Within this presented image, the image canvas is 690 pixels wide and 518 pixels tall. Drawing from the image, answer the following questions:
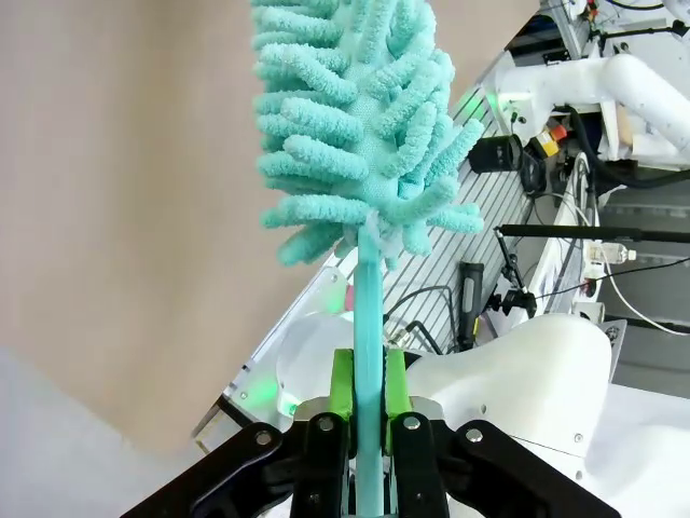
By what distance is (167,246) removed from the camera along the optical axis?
29.9cm

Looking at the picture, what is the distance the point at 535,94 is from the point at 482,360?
0.748 m

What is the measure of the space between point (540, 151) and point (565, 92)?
0.237m

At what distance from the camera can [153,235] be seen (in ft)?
0.952

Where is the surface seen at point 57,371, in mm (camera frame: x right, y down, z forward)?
(-229, 71, 235)

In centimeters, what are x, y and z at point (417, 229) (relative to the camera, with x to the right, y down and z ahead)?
(2.1, -1.6, 12.2)

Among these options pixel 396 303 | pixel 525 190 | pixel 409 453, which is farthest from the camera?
pixel 525 190

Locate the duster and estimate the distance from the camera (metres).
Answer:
(361,119), 0.115 metres

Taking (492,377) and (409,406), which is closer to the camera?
(409,406)

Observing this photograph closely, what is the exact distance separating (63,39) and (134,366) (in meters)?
0.282

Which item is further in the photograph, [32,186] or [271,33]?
[32,186]

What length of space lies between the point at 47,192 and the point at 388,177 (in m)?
0.266

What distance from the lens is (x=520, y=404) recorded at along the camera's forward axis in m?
0.332

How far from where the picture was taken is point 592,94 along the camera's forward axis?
713 millimetres

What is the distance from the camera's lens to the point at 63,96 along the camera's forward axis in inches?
8.66

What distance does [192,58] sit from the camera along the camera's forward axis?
0.294m

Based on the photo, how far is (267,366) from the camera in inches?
19.48

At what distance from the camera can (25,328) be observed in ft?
0.711
